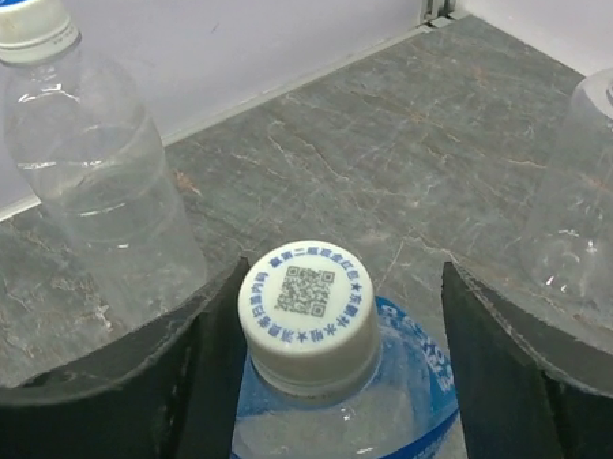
Robot, how far forward along the gripper's axis is the white cap near column 22, row 15 from your fingertips? Report lengths in mm.
Answer: about 101 mm
Looking at this frame, how far are the fingertips from the printed code near column 304, row 294? Report lengths in mm.
Answer: about 37 mm
You're trying to reach the white cap near column 22, row 15. Move left or right?
Answer: left
